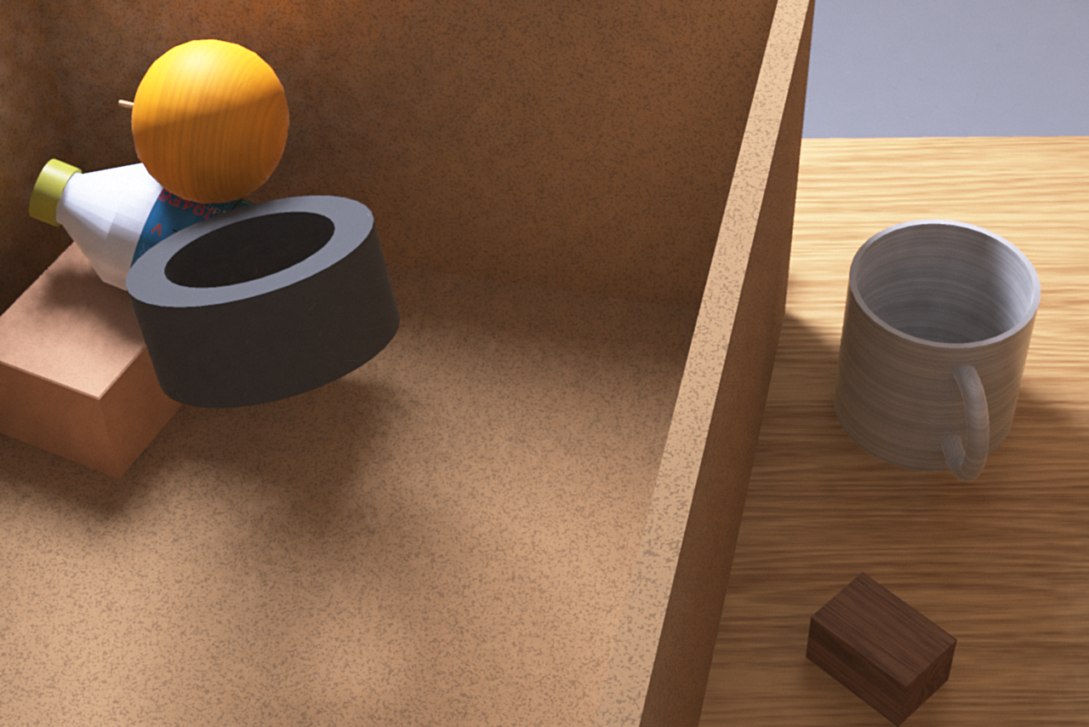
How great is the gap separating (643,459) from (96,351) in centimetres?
26.8

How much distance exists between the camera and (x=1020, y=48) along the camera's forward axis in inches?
101.47

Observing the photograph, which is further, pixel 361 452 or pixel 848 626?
pixel 361 452

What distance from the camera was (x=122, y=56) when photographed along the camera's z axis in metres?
0.99

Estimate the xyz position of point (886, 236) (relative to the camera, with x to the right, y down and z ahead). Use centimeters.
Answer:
(16.5, -6.2, 94.5)

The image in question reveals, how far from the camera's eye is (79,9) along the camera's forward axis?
3.207 feet

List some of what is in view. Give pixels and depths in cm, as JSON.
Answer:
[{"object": "block", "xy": [880, 649], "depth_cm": 83.7}]

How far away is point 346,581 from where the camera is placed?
902 millimetres

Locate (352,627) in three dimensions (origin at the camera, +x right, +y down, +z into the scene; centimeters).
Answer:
(-8.7, 12.0, 88.3)

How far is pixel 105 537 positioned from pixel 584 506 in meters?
0.23

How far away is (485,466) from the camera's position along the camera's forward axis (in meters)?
0.95

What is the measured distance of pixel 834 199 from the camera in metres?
1.09

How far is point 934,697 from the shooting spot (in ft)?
2.80

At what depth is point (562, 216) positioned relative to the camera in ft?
3.28

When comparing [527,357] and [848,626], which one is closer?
[848,626]

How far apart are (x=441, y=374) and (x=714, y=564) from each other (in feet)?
0.81

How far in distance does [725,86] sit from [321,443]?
26.3cm

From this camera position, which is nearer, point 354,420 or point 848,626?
point 848,626
